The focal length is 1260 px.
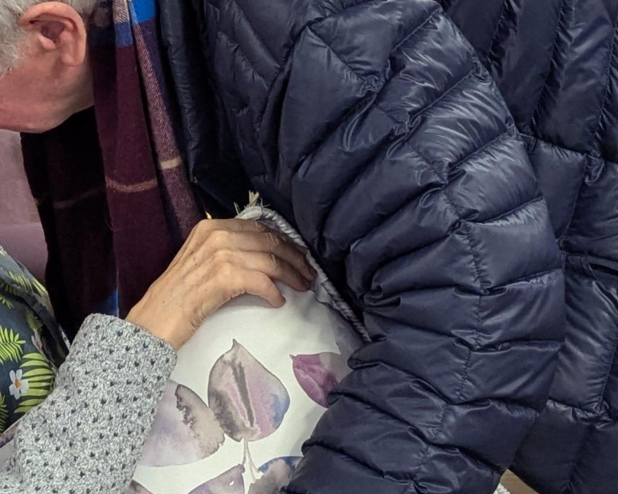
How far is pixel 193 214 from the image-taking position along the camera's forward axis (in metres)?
1.30

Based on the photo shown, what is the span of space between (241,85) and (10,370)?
0.44m

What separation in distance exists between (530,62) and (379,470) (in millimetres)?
394

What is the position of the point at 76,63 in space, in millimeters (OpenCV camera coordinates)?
(-220, -174, 1181)

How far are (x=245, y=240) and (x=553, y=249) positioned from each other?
0.95ft

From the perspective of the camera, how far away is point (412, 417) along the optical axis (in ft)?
3.49

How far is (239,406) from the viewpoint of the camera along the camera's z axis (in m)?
1.18

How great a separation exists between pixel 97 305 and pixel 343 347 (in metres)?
0.45

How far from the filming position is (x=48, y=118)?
1.28 meters

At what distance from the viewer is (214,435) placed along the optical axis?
46.2 inches

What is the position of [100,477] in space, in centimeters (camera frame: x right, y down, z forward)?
(-18, 20, 111)

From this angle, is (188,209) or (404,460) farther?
(188,209)

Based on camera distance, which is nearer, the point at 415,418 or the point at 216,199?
the point at 415,418

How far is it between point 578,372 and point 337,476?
0.31 meters

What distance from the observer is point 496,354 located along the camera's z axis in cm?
106

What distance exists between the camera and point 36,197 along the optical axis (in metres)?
1.56

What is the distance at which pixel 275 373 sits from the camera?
3.89ft

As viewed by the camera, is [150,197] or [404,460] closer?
[404,460]

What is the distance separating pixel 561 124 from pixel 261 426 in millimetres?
395

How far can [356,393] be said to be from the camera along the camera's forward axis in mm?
1101

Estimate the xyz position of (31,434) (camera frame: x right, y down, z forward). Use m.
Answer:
(-0.25, 0.17, 1.12)
